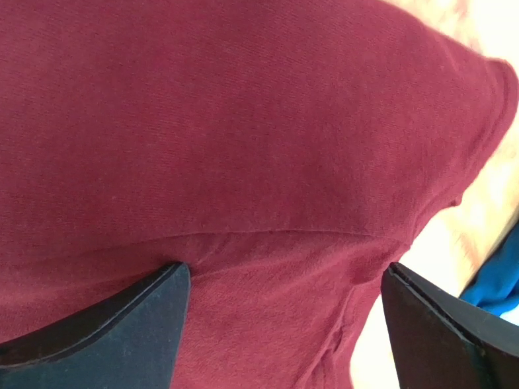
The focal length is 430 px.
Given the gripper's current pointing direction, how far ahead of the fingertips is the red t-shirt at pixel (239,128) in centimetres? No need to be exact.
3

Which way should I jog the tool to line it up with the red t-shirt, left or right?
left

